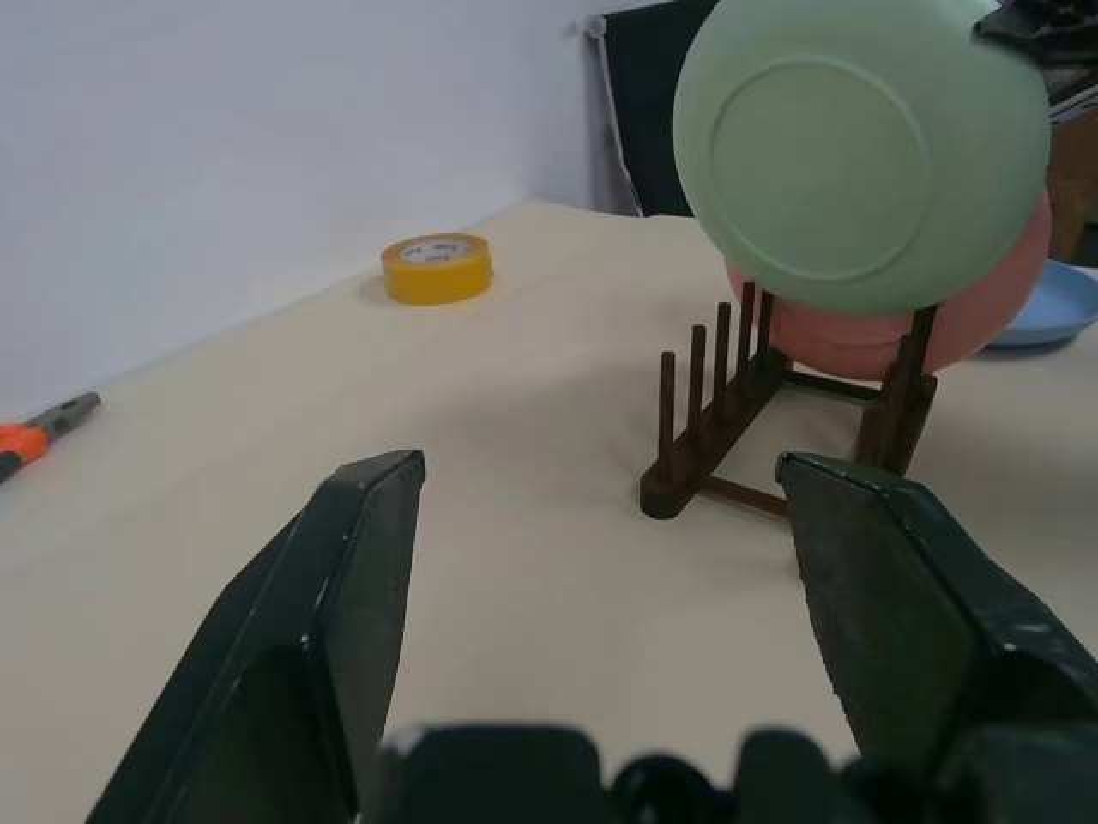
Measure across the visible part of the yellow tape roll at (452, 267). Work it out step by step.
Real span ≈ 10.1 cm
Edge pixels: (384, 273), (492, 265)
Span in pixels = √((492 - 384)² + (273 - 265)²) = 108 px
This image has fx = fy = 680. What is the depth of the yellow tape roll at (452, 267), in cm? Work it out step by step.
Depth = focal length · real span / span in pixels = 680 · 10.1 / 108 = 63.6 cm
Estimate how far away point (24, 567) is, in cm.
35.9
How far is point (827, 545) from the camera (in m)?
0.09
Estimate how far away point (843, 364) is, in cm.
36.6
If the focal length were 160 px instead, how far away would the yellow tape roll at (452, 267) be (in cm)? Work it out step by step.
Depth = focal length · real span / span in pixels = 160 · 10.1 / 108 = 15.0 cm
